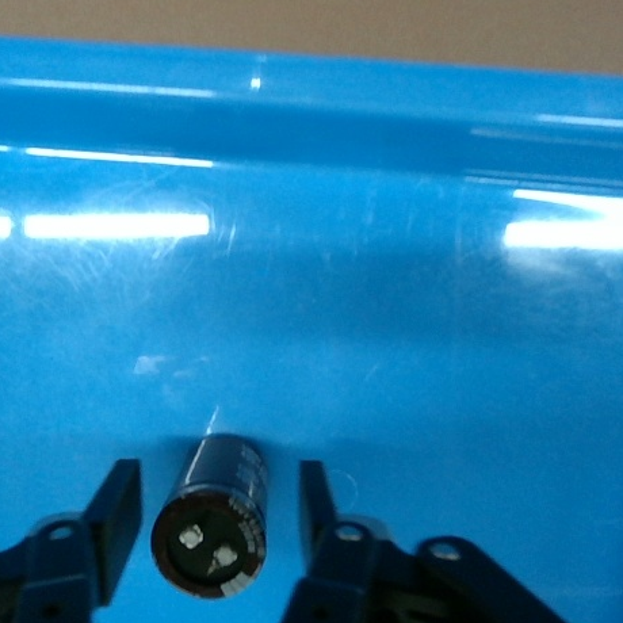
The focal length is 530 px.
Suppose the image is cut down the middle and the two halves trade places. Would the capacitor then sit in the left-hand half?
No
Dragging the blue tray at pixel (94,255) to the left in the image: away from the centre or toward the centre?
Away from the centre
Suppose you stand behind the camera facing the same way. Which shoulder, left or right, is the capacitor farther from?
Right
